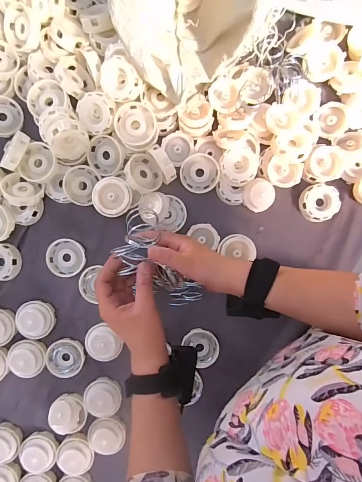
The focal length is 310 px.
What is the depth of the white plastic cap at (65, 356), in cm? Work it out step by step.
Edges: (65, 338), (65, 378)
Physical span ≈ 6.8 cm
Apparent span = 378 - 338 = 40 px
Distance from the camera = focal length * physical span / apparent span = 310 * 6.8 / 40 = 52.7 cm
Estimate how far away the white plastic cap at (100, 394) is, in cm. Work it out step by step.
Edges: (102, 376), (102, 417)
Physical span ≈ 6.8 cm
Apparent span = 417 - 376 = 41 px
Distance from the camera = focal length * physical span / apparent span = 310 * 6.8 / 41 = 51.4 cm
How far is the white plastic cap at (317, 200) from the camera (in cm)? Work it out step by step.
Edges: (298, 202), (341, 202)
Physical span ≈ 7.0 cm
Apparent span = 341 - 298 = 43 px
Distance from the camera = focal length * physical span / apparent span = 310 * 7.0 / 43 = 50.5 cm
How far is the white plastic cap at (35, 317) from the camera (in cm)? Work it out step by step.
Edges: (14, 320), (56, 320)
Physical span ≈ 6.8 cm
Apparent span = 56 - 14 = 42 px
Distance from the camera = focal length * physical span / apparent span = 310 * 6.8 / 42 = 50.2 cm
